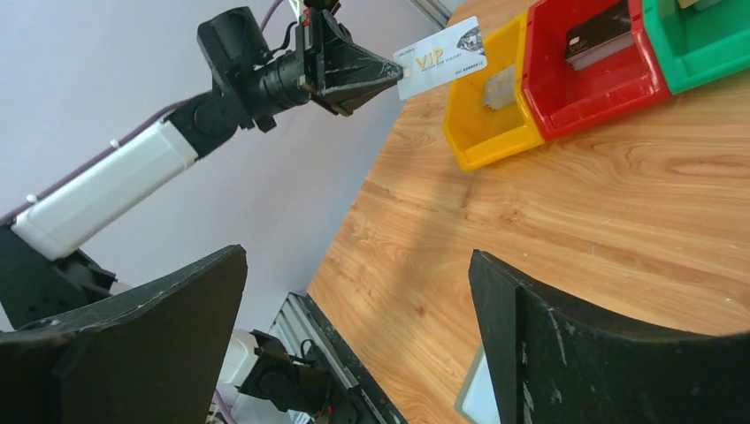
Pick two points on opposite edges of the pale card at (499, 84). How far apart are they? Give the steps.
Actual size: about 5.7 cm
Endpoints: (499, 71), (499, 109)
Apparent size = 109 - 71 = 38 px
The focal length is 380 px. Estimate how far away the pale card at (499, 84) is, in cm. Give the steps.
Depth = focal length * actual size / apparent size = 380 * 5.7 / 38 = 57.0 cm
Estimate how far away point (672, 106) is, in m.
0.360
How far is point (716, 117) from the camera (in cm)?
32.7
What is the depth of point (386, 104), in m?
0.864
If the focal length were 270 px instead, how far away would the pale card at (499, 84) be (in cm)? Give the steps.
Depth = focal length * actual size / apparent size = 270 * 5.7 / 38 = 40.5 cm
